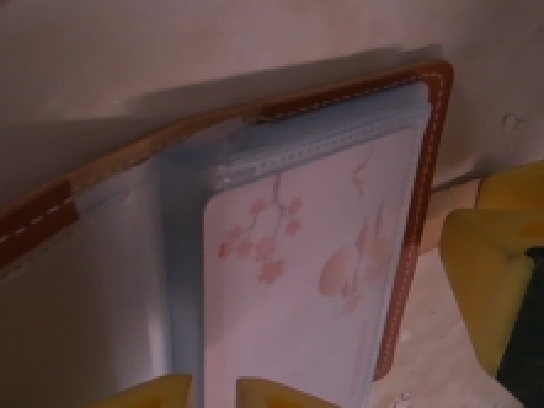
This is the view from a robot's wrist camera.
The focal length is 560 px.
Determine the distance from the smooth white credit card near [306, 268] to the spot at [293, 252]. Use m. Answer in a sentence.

Between the smooth white credit card near [306, 268] and the spot at [293, 252], the distance is 0.007 metres.

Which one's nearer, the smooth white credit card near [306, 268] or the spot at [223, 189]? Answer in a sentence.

The nearer to the camera, of the smooth white credit card near [306, 268] and the spot at [223, 189], is the spot at [223, 189].

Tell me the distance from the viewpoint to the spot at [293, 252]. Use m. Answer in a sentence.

Along the camera's viewing axis, the spot at [293, 252] is 0.111 metres out.

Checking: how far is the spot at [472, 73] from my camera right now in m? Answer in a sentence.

The spot at [472, 73] lies at roughly 0.153 metres from the camera.

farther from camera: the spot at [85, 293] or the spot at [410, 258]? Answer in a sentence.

Between the spot at [410, 258] and the spot at [85, 293], the one that lies farther from the camera is the spot at [410, 258].

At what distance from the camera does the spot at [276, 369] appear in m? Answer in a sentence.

Along the camera's viewing axis, the spot at [276, 369] is 0.125 metres out.

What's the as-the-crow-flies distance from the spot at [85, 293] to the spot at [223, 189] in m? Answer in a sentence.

The spot at [223, 189] lies at a distance from the spot at [85, 293] of about 0.031 metres.

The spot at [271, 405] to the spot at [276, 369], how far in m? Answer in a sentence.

The segment joining the spot at [271, 405] and the spot at [276, 369] has a length of 0.045 metres.

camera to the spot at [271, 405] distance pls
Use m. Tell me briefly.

The spot at [271, 405] is at a depth of 0.080 metres.

